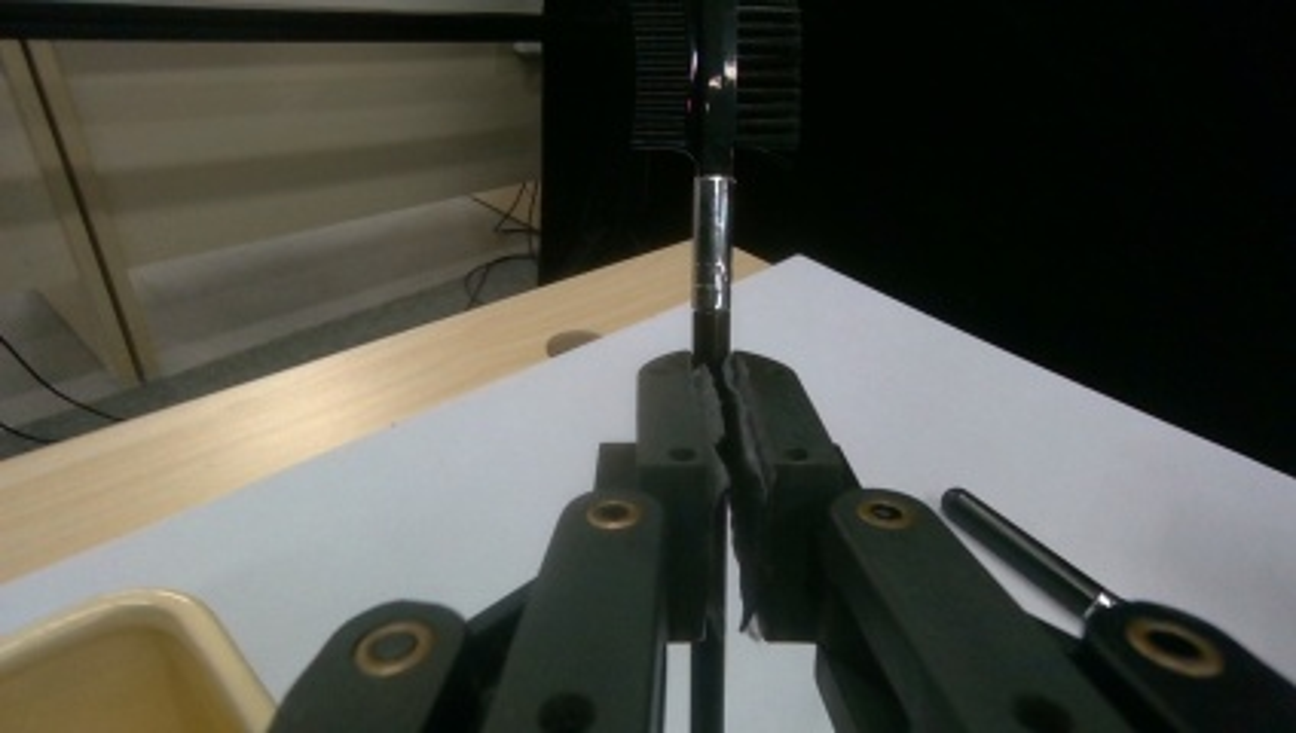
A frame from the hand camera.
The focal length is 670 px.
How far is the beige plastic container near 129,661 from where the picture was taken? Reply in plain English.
Seen from the camera, the beige plastic container near 129,661 lies at a depth of 5.1 inches.

